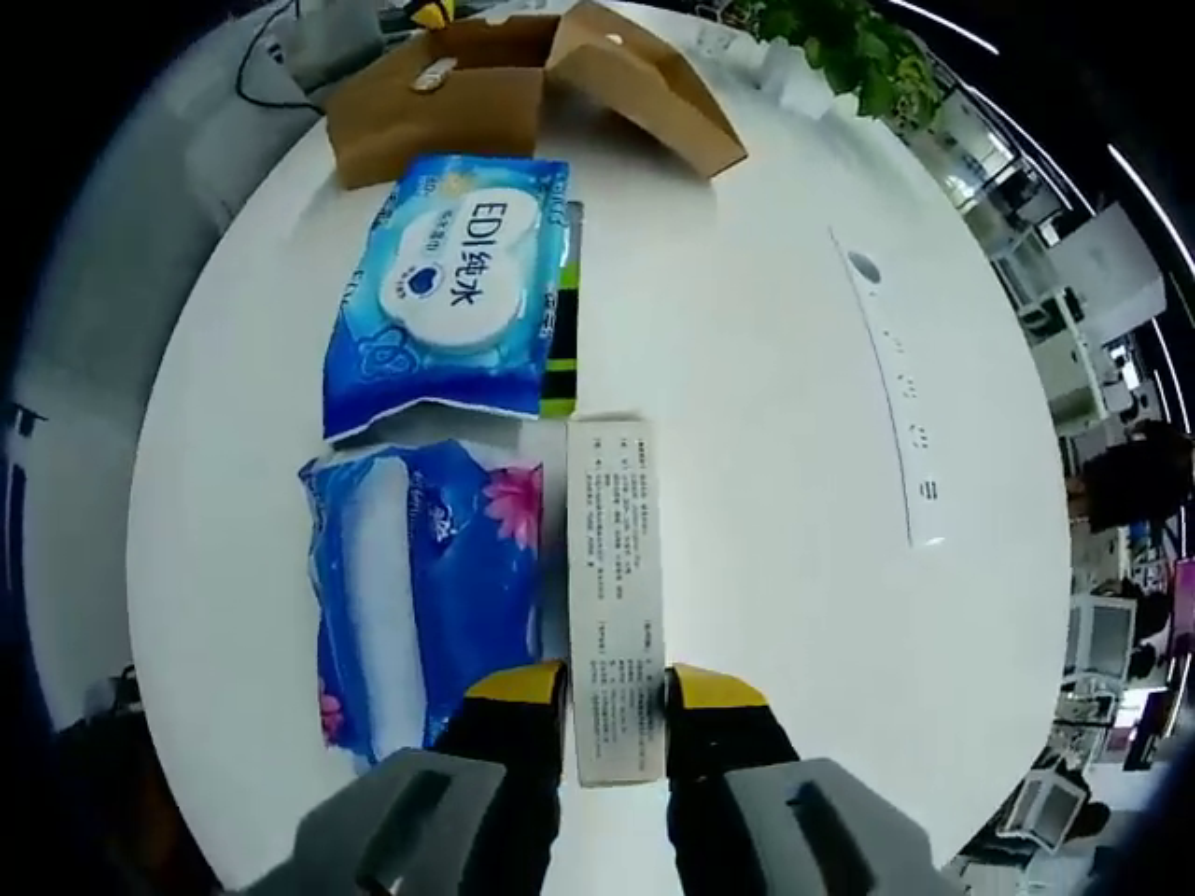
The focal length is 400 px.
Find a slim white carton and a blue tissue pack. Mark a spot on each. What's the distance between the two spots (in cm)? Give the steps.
Slim white carton: at (618, 598), depth ≈ 11.0 cm
Blue tissue pack: at (421, 588), depth ≈ 10.5 cm
Gap across the image ≈ 5.9 cm
Depth gap = 11.0 - 10.5 = 0.5 cm
Total distance = √(gap across the image² + depth gap²) = √(5.9² + 0.5²) = 5.9 cm
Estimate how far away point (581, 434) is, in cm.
12.3
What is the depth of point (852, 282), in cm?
26.2
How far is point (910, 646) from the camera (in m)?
0.200
